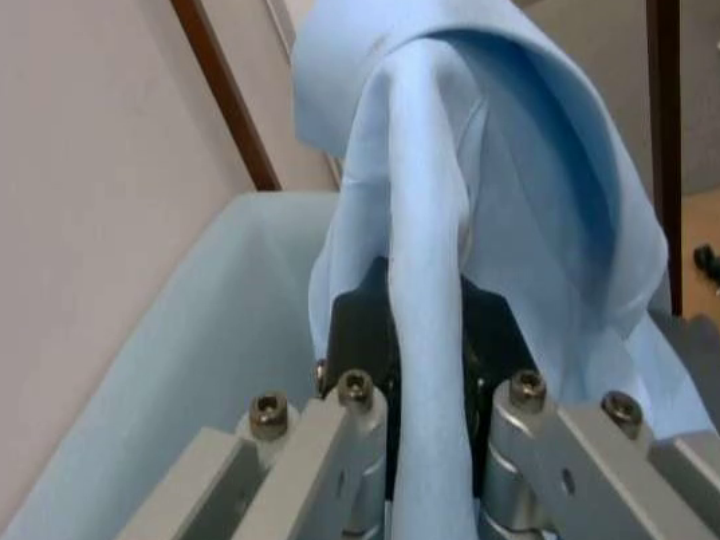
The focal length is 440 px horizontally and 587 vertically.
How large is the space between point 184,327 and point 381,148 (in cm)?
52.2

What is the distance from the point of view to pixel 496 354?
106mm

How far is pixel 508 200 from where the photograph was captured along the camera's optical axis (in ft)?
0.543

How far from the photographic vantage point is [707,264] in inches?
45.51

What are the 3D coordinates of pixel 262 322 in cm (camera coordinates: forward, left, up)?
(70.7, 15.8, -6.4)

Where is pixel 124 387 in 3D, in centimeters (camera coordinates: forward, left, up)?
(52.1, 28.2, -10.6)

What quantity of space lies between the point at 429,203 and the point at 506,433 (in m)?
0.049

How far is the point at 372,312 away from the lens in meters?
0.119

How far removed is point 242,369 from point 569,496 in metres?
0.614

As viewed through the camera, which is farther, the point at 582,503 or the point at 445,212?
the point at 445,212

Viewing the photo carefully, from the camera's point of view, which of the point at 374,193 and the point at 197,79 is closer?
the point at 374,193

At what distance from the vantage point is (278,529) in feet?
0.207

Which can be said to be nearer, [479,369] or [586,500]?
[586,500]

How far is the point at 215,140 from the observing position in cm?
83.5

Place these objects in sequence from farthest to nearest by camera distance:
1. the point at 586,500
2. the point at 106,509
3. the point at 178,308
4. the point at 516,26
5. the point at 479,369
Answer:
1. the point at 178,308
2. the point at 106,509
3. the point at 516,26
4. the point at 479,369
5. the point at 586,500

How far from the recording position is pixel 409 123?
0.127m

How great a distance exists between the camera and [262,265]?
28.81 inches

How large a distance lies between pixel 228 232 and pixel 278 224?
0.271 ft

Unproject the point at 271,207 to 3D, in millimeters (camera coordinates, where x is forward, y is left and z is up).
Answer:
(769, 155, 82)

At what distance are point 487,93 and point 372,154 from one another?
46 millimetres

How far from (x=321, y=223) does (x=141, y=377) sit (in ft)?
1.098

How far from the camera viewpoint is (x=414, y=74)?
133 mm

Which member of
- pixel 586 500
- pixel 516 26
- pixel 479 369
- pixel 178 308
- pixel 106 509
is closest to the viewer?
pixel 586 500
